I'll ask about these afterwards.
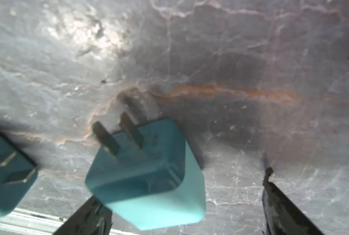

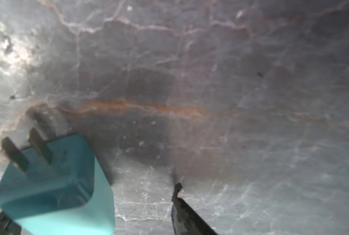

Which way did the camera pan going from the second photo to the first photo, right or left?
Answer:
left
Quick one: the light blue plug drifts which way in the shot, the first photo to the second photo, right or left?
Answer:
left
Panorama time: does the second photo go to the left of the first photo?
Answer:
no
